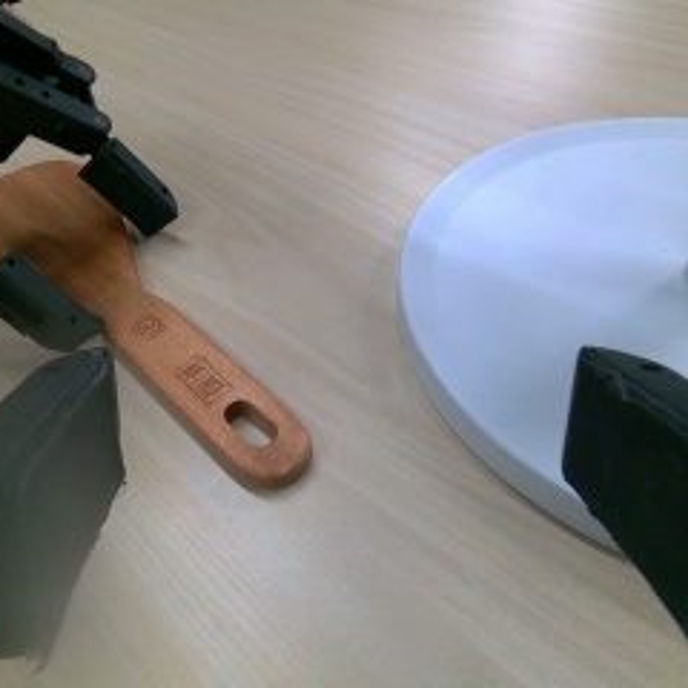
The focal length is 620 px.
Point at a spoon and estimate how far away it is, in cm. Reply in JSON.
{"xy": [41, 219], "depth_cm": 27.0}
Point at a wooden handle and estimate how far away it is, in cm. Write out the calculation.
Position in the image: (207, 388)
Opposite edges: (181, 417), (234, 364)
Span in pixels = √((234 - 181)² + (417 - 364)²) = 75 px
True span ≈ 2.4 cm
Depth = focal length × true span / span in pixels = 620 × 2.4 / 75 = 19.8 cm
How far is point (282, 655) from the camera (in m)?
0.149
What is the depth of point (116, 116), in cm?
34.7
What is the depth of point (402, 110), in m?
0.319
